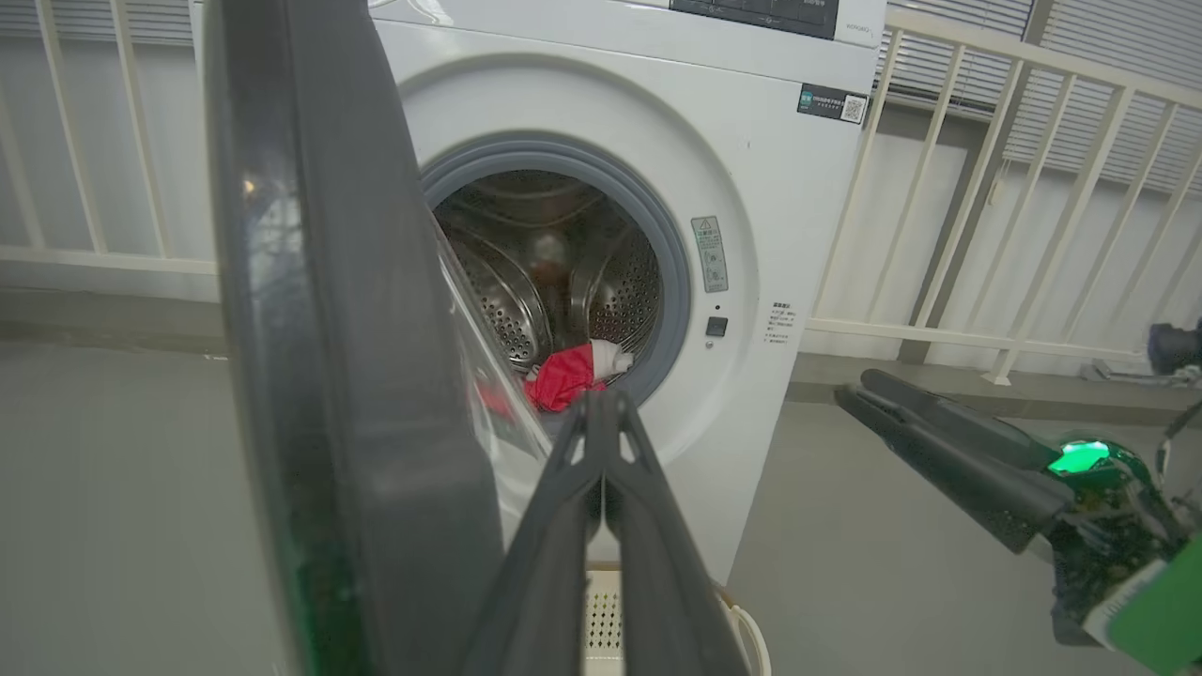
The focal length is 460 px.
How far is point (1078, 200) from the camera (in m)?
1.391
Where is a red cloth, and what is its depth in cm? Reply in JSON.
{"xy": [561, 381], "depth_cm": 58.4}
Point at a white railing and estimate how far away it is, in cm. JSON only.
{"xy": [912, 24], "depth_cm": 114.0}
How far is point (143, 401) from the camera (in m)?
1.053
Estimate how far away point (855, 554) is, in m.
0.874
